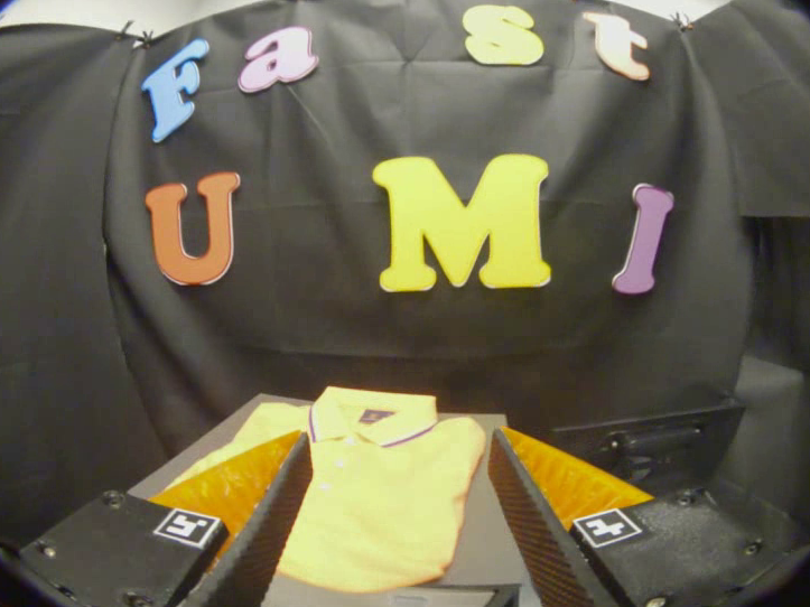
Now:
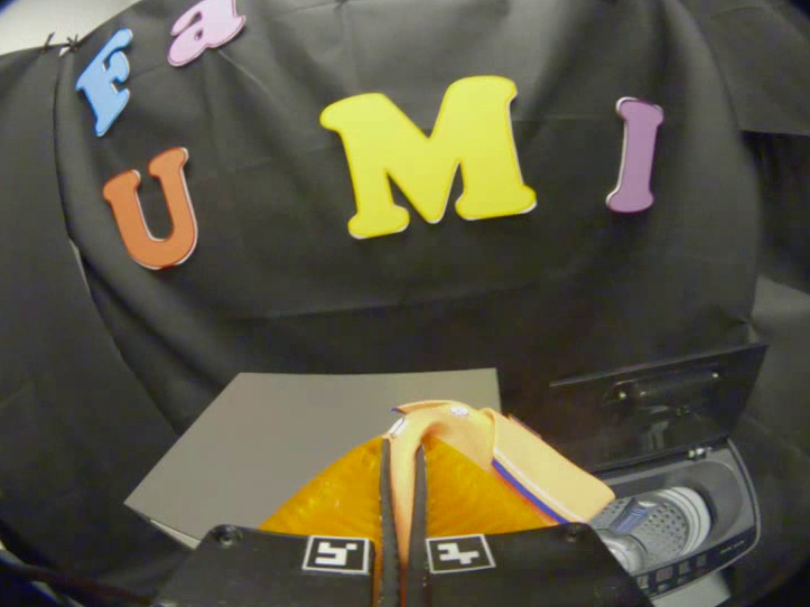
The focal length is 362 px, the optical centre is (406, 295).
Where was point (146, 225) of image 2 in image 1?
[181, 240]
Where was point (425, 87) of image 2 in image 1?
[469, 158]
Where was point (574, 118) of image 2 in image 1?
[594, 202]
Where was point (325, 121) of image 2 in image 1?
[376, 177]
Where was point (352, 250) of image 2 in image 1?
[377, 300]
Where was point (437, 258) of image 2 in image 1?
[454, 318]
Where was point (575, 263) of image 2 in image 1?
[576, 335]
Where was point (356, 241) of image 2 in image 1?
[384, 293]
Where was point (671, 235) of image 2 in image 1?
[667, 318]
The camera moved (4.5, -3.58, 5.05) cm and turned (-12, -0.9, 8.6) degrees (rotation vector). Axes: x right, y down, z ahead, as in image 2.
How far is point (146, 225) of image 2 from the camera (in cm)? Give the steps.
In image 1: (181, 240)
Lens distortion: too large to triangulate
Estimated depth: about 66.7 cm
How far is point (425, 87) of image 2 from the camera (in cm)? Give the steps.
In image 1: (469, 158)
Lens distortion: too large to triangulate
Estimated depth: about 53.6 cm
